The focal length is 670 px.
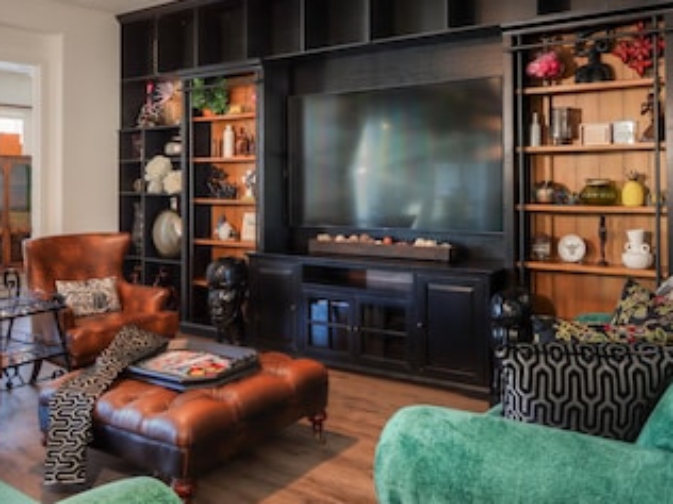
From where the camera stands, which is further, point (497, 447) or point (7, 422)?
point (7, 422)

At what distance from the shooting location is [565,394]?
1.77 meters

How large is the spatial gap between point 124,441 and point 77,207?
12.4ft

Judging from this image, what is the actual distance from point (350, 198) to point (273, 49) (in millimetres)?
1509

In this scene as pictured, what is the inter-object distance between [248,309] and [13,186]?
4778 mm

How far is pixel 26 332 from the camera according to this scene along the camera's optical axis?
19.8 ft

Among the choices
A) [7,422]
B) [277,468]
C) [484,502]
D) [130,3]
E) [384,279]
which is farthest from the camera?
[130,3]

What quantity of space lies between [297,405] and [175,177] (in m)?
3.39

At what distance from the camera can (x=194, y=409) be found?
259 cm

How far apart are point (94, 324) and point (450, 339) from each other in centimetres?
214

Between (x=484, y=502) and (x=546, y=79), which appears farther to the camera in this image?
(x=546, y=79)

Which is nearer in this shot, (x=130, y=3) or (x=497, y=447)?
(x=497, y=447)

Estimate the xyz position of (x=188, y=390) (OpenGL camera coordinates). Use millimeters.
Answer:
(-607, -561, -2800)

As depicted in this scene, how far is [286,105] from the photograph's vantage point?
5.29m

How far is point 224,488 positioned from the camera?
9.27 ft

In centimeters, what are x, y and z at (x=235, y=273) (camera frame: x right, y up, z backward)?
(-76, -15, -507)

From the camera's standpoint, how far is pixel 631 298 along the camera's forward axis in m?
2.99

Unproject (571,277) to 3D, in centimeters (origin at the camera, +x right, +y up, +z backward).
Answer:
(146, -15, -420)

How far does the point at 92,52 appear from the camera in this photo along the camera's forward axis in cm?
597

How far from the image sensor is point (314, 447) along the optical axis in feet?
10.6

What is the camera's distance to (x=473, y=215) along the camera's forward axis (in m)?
4.41

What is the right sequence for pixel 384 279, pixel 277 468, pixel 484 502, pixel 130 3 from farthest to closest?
pixel 130 3 → pixel 384 279 → pixel 277 468 → pixel 484 502

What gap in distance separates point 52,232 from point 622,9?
473 cm
